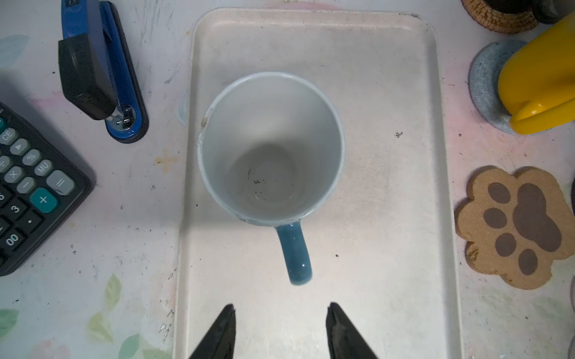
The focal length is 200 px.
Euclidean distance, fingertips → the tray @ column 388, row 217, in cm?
about 16.7 centimetres
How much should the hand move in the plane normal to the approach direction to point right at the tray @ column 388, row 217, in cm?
11.7 centimetres to the right; 2.7 centimetres down
